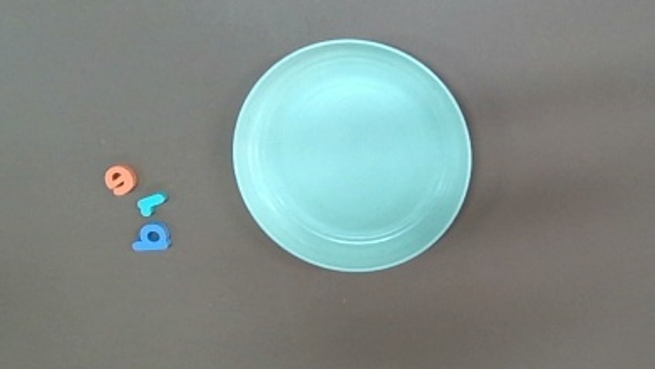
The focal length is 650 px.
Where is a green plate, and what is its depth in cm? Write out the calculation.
Pixel: (352, 156)
Edge pixels: (233, 155), (471, 155)
Apparent size = 471 - 233 = 238 px
Physical size ≈ 19.9 cm
Depth = focal length × physical size / apparent size = 650 × 19.9 / 238 = 54.3 cm
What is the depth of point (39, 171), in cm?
58.1
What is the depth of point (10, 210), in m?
0.592
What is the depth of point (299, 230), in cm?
57.1
